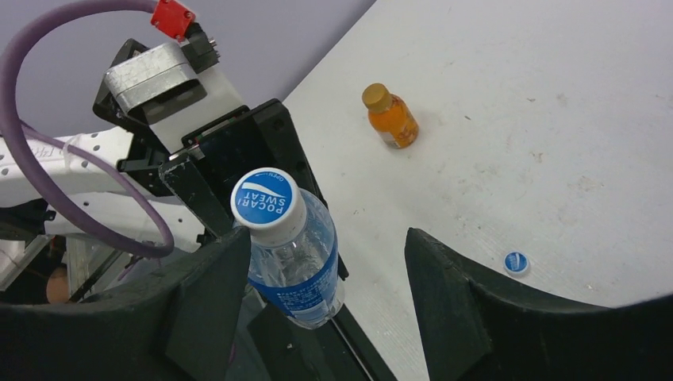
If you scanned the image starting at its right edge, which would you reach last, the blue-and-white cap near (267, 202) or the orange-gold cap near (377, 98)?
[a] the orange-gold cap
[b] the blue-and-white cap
b
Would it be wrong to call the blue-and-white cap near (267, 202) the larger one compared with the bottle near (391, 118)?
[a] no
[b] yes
b
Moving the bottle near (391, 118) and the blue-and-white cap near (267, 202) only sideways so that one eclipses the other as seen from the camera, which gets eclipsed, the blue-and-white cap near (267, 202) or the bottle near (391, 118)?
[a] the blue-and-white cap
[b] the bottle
b
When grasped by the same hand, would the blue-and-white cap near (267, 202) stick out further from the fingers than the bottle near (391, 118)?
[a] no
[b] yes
a
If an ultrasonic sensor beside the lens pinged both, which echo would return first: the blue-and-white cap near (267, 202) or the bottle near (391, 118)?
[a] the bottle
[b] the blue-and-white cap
b
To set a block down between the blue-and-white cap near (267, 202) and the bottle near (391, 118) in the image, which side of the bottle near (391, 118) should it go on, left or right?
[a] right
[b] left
b
